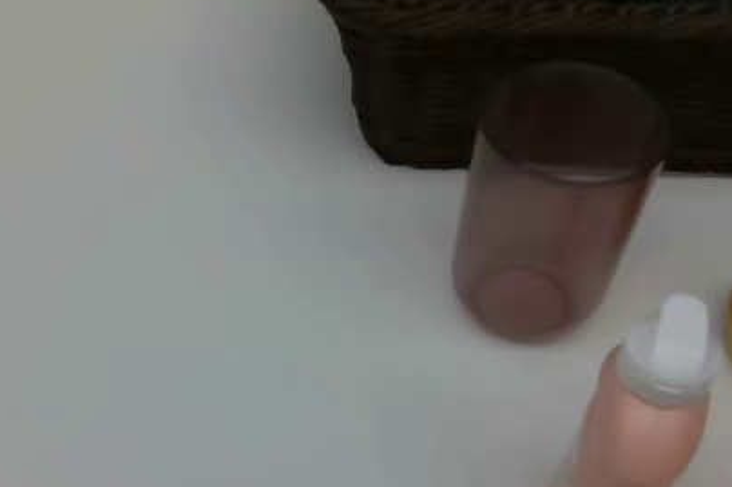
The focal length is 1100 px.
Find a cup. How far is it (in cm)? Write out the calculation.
Position in the image: (573, 140)
Edge pixels: (517, 339), (591, 66)
Apparent size = sqrt((591 - 517)**2 + (339 - 66)**2) = 283 px
Physical size ~ 11.1 cm
Distance = focal length * physical size / apparent size = 1100 * 11.1 / 283 = 43.1 cm
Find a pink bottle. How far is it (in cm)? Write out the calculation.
Position in the image: (645, 420)
Edge pixels: (584, 422), (685, 466)
Apparent size = sqrt((685 - 584)**2 + (466 - 422)**2) = 110 px
Physical size ~ 3.3 cm
Distance = focal length * physical size / apparent size = 1100 * 3.3 / 110 = 33.0 cm
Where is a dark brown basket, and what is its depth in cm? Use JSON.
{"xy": [435, 19], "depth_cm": 45.2}
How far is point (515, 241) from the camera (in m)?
0.42
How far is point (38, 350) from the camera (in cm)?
47.2
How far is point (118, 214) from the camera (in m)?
0.52
